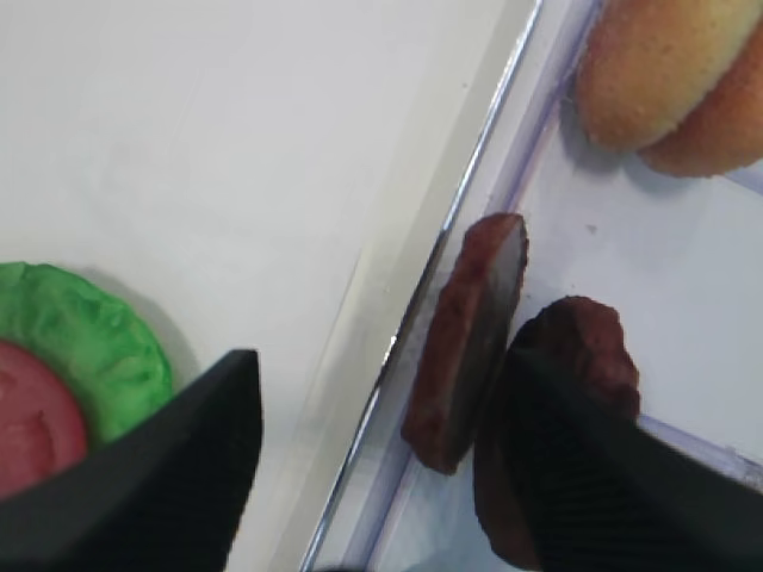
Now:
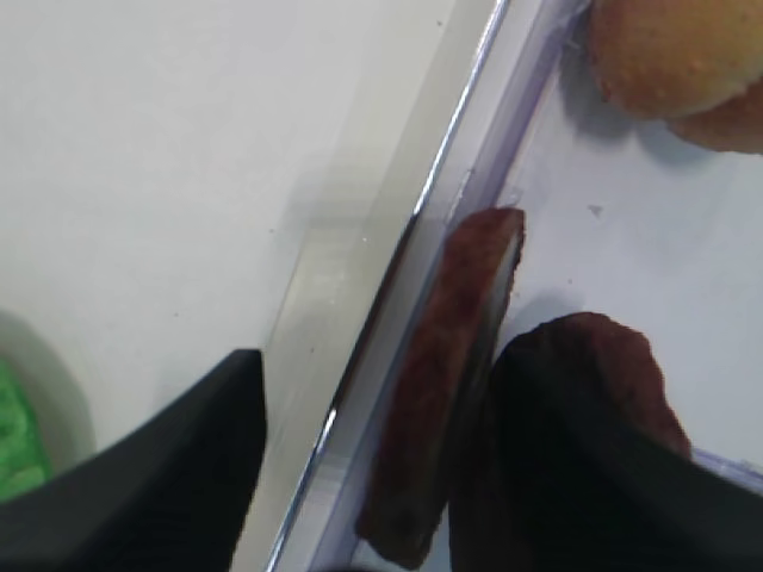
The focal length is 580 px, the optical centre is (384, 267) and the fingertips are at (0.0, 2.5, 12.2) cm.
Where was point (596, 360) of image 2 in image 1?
[577, 323]
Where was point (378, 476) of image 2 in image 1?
[417, 384]
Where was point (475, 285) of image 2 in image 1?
[482, 257]
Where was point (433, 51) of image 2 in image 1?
[460, 104]
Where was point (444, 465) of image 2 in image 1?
[463, 387]
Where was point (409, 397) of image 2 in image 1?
[438, 331]
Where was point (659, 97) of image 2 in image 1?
[619, 134]
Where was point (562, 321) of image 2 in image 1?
[557, 303]
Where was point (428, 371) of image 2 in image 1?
[451, 315]
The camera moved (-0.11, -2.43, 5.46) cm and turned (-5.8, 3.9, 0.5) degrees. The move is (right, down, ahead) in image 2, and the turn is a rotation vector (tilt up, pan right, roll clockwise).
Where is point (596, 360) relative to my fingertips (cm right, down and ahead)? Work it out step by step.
Match in image 1: (577, 323)
Lens distortion: small
Corrected for the turn = (577, 323) rotated by (5.8, -3.9, -0.5) degrees = (533, 262)
Shift in y = 262 - 360 = -98 px
Pixels from centre = 262 - 267 = -5 px
Depth = (focal length * move down - pixels from centre * move ahead) / shift = (580 * (-2.43) - (-5) * 5.46) / (-98) = (-1409.4 - (-27.3)) / (-98) = -1382.1 / (-98) = 14.1 cm
Right of the camera = (x - centre x) * depth / focal length = (596 - 384) * 14.1 / 580 = 5.2 cm
Down from the camera = (y - centre y) * depth / focal length = (360 - 267) * 14.1 / 580 = 2.3 cm
From the fingertips = (right, down, depth) - fingertips = (5.2, 2.3, 14.1) - (0.0, 2.5, 12.2) = (5.2, -0.2, 1.9) cm
Between the fingers? no
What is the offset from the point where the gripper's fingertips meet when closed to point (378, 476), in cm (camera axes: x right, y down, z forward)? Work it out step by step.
Match in image 1: (417, 384)
Lens distortion: small
Corrected for the turn = (417, 384) rotated by (5.8, -3.9, -0.5) degrees = (378, 324)
Shift in y = 324 - 476 = -152 px
Pixels from centre = 324 - 267 = 57 px
Depth = (focal length * move down - pixels from centre * move ahead) / shift = (580 * (-2.43) - 57 * 5.46) / (-152) = (-1409.4 - 311.22) / (-152) = -1720.62 / (-152) = 11.3 cm
Right of the camera = (x - centre x) * depth / focal length = (378 - 384) * 11.3 / 580 = -0.1 cm
Down from the camera = (y - centre y) * depth / focal length = (476 - 267) * 11.3 / 580 = 4.1 cm
From the fingertips = (right, down, depth) - fingertips = (-0.1, 4.1, 11.3) - (0.0, 2.5, 12.2) = (-0.1, 1.6, -0.9) cm
Between the fingers? maybe
